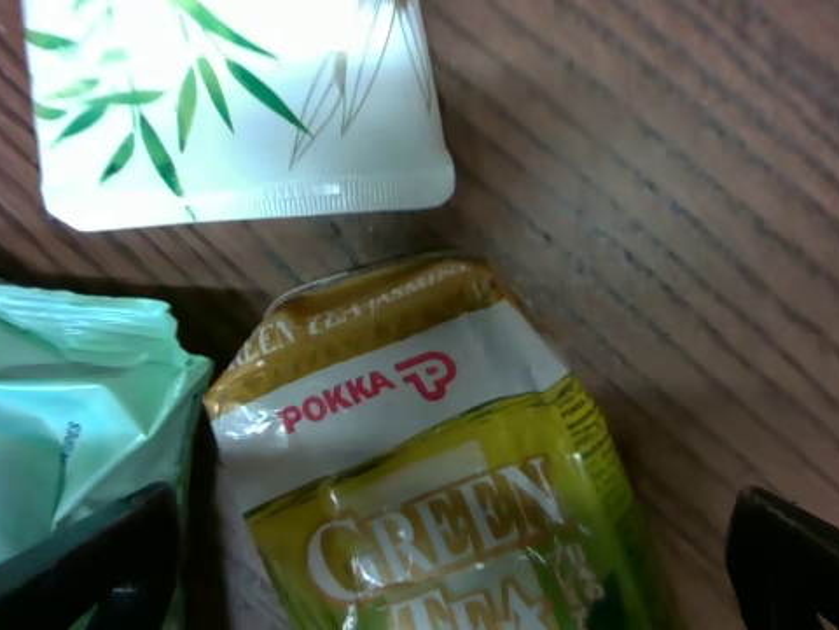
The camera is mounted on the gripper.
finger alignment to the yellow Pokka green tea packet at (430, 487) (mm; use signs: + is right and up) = -3, +8
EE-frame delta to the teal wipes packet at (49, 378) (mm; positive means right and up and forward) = -66, +23, +7
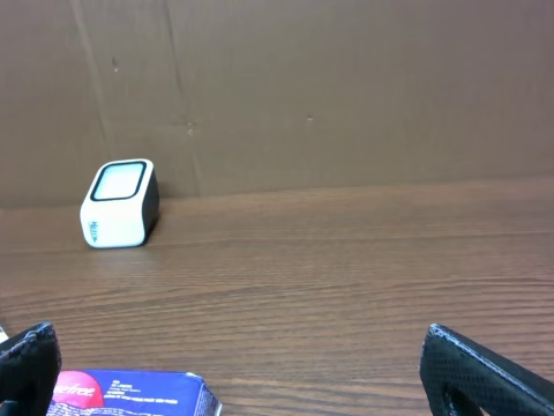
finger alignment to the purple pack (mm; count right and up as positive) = -92, -134
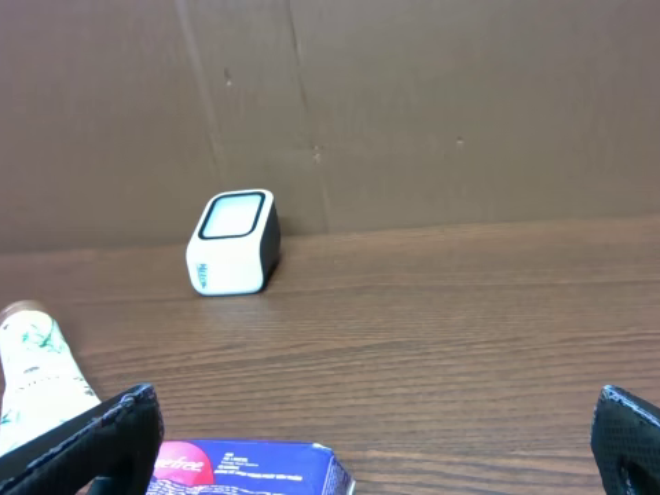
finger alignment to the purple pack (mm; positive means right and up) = -91, -133
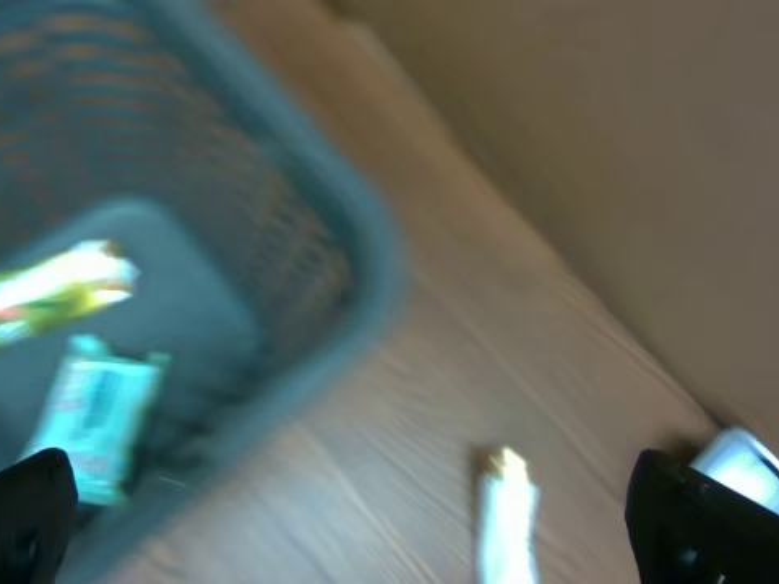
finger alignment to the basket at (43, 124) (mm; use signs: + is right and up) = -220, +15
